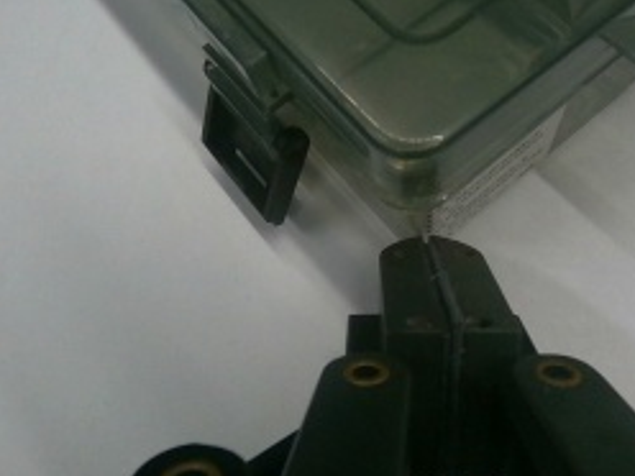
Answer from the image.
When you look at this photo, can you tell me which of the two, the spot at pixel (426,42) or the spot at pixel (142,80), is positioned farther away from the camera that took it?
The spot at pixel (142,80).
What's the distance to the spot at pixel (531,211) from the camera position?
11.5 cm.
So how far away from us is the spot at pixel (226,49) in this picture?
9.1 cm.
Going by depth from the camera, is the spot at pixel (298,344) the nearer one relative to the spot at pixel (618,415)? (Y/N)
N.
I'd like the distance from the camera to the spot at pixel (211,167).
13.5 cm.
